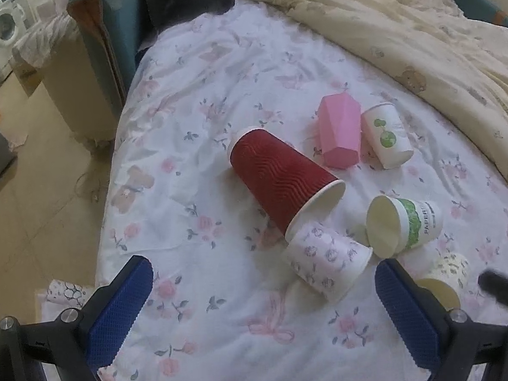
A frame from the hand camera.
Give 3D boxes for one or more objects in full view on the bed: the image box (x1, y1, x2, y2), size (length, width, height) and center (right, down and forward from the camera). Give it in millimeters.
red paper cup: [228, 128, 346, 240], [129, 74, 79], [28, -16, 290] mm

